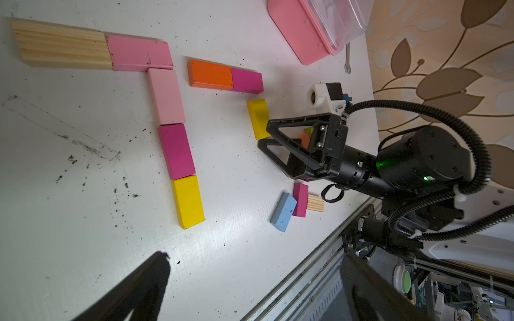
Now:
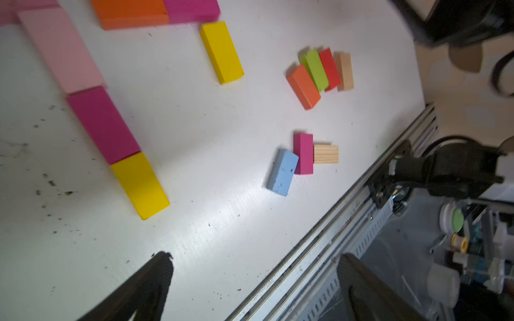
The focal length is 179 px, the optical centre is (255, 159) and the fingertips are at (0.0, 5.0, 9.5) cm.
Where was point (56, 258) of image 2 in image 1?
[109, 249]
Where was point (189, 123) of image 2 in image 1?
[227, 160]
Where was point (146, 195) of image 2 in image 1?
[190, 209]
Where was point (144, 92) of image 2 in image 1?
[204, 132]
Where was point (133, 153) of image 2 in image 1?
[190, 175]
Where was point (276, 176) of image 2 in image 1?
[279, 213]
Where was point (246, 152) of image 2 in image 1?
[261, 190]
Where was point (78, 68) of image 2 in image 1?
[173, 109]
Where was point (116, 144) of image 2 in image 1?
[180, 166]
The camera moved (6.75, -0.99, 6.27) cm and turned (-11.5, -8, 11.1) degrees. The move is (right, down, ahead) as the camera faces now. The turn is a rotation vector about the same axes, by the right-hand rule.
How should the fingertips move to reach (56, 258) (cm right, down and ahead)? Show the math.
Same point in image 1: (109, 249)
Lens distortion: small
Corrected for the turn = (109, 249) rotated by (11.5, 8, -11.1) degrees = (169, 222)
Parallax in x = 169 - 56 = 113 px
Pixels from centre = 169 - 255 = -86 px
Depth = (focal length · move right - pixels from centre · move ahead) / parallax = (179 · 6.75 - (-86) · 6.27) / 113 = (1208.25 - (-539.22)) / 113 = 1747.47 / 113 = 15.5 cm
Right of the camera ≈ -17.3 cm
Down from the camera ≈ 8.0 cm
From the fingertips = (right, down, depth) - fingertips = (-17.3, 8.0, 15.5) - (0.0, 5.0, 9.5) = (-17.3, 3.0, 6.0) cm
Is that point where the fingertips would close? no
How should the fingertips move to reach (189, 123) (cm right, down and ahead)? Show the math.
Same point in image 1: (227, 160)
Lens distortion: small
Corrected for the turn = (227, 160) rotated by (11.5, 8, -11.1) degrees = (249, 127)
Parallax in x = 249 - 189 = 60 px
Pixels from centre = 249 - 255 = -6 px
Depth = (focal length · move right - pixels from centre · move ahead) / parallax = (179 · 6.75 - (-6) · 6.27) / 60 = (1208.25 - (-37.62)) / 60 = 1245.87 / 60 = 20.8 cm
Right of the camera ≈ -7.8 cm
Down from the camera ≈ -4.0 cm
From the fingertips = (right, down, depth) - fingertips = (-7.8, -4.0, 20.8) - (0.0, 5.0, 9.5) = (-7.8, -9.0, 11.3) cm
Is that point where the fingertips would close? no
